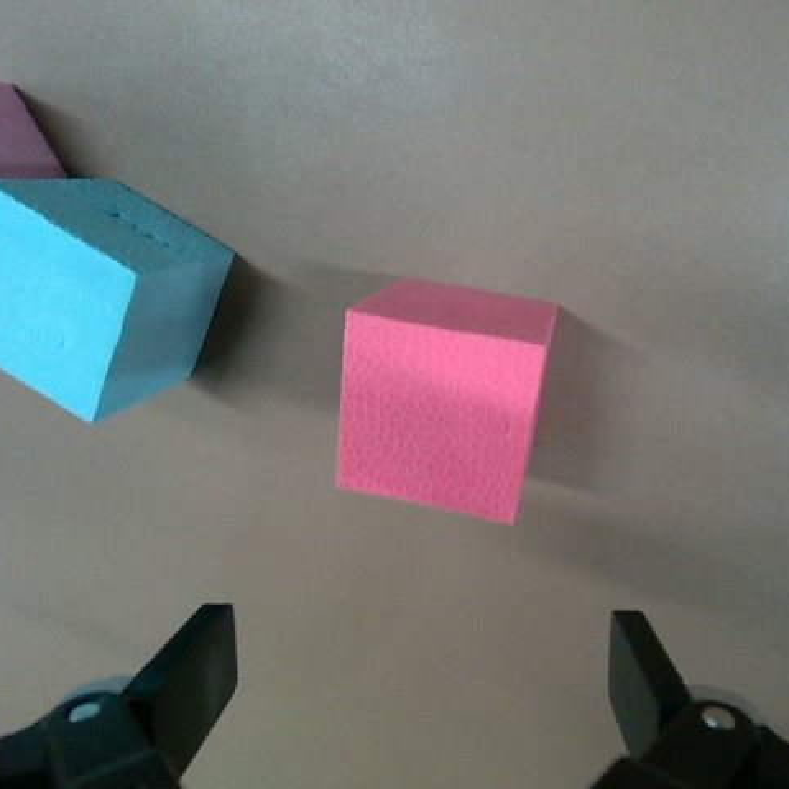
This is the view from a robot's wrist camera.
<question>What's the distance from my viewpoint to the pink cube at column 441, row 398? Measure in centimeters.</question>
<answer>19.4</answer>
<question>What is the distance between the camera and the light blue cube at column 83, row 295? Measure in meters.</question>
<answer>0.205</answer>
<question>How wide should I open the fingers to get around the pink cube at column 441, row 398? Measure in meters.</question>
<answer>0.061</answer>
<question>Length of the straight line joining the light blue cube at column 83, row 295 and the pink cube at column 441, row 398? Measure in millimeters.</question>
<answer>122</answer>
